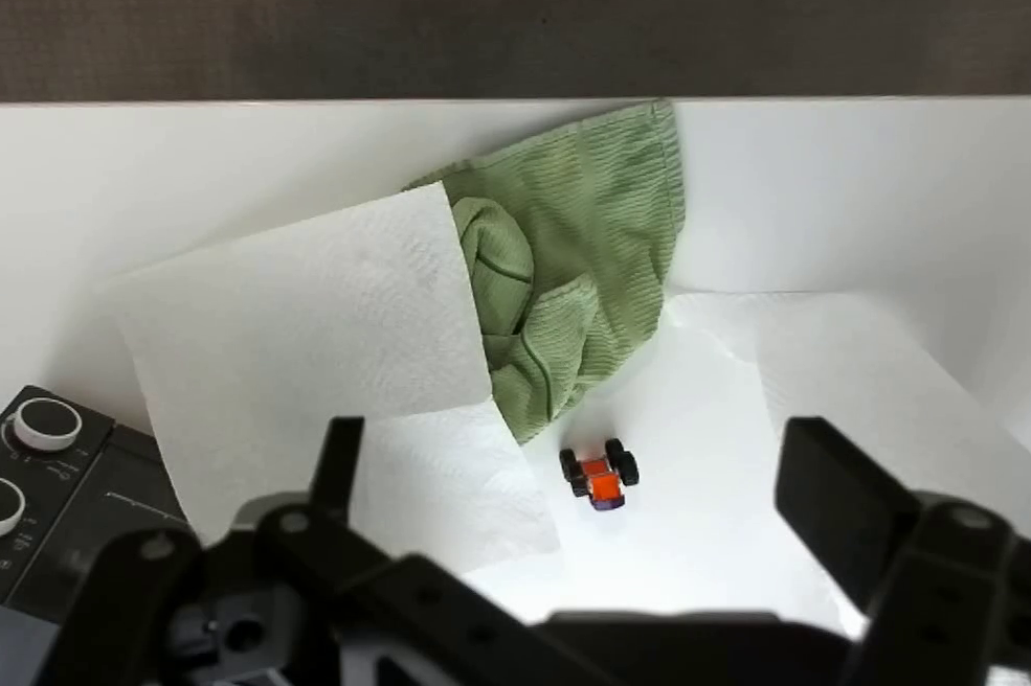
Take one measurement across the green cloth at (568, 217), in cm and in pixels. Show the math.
True size ≈ 17.7 cm
Edges: (537, 136), (624, 360)
Size in pixels = sqrt((624 - 537)^2 + (360 - 136)^2) = 240 px
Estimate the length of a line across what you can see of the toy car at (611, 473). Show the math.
True size ≈ 5.3 cm
Edges: (569, 483), (637, 468)
Size in pixels = sqrt((637 - 569)^2 + (483 - 468)^2) = 70 px
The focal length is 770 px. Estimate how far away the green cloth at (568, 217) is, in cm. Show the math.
Distance = focal length * true size / size in pixels = 770 * 17.7 / 240 = 56.8 cm
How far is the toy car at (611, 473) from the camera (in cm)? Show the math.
Distance = focal length * true size / size in pixels = 770 * 5.3 / 70 = 58.3 cm
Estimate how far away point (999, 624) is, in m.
0.087
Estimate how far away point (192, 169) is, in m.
0.563
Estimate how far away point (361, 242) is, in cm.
54.3
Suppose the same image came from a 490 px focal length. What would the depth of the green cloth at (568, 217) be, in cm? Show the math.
Distance = focal length * true size / size in pixels = 490 * 17.7 / 240 = 36.1 cm
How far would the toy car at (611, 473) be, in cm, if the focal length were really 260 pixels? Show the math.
Distance = focal length * true size / size in pixels = 260 * 5.3 / 70 = 19.7 cm
